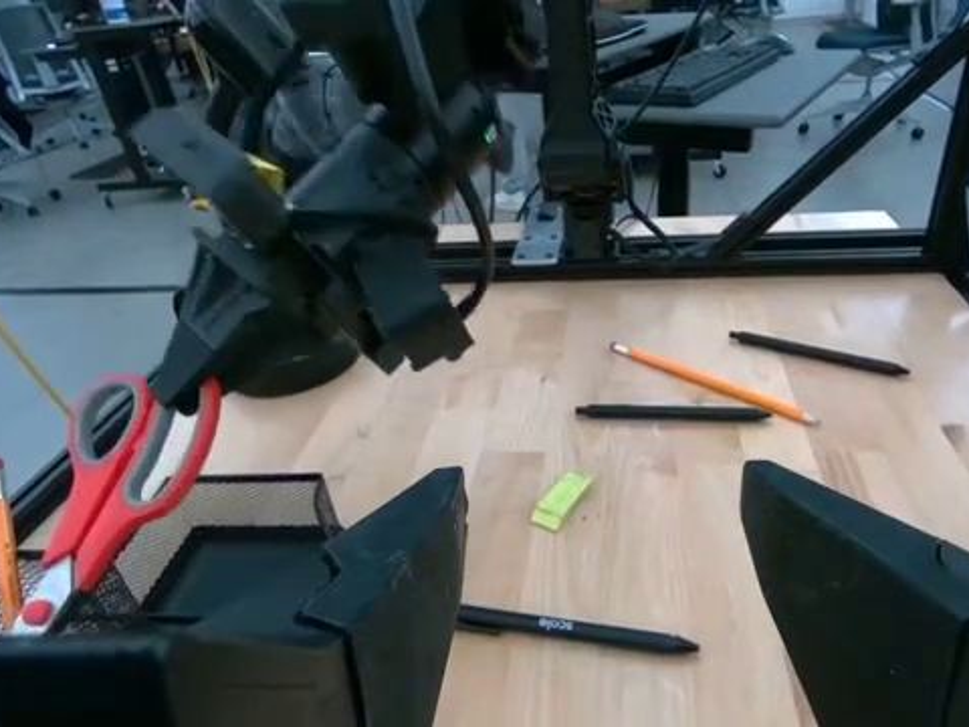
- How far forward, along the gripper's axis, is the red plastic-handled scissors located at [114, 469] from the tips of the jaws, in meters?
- 0.163 m
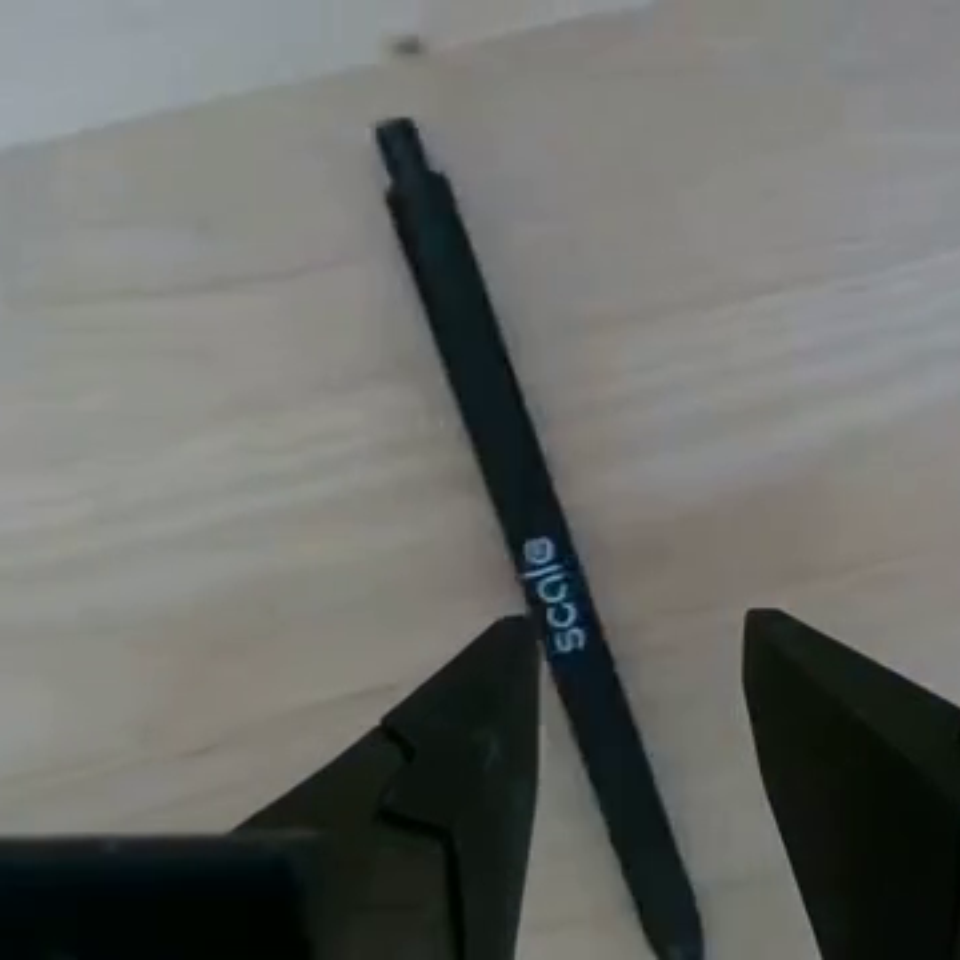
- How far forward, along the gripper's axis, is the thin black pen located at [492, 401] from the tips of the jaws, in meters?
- 0.033 m
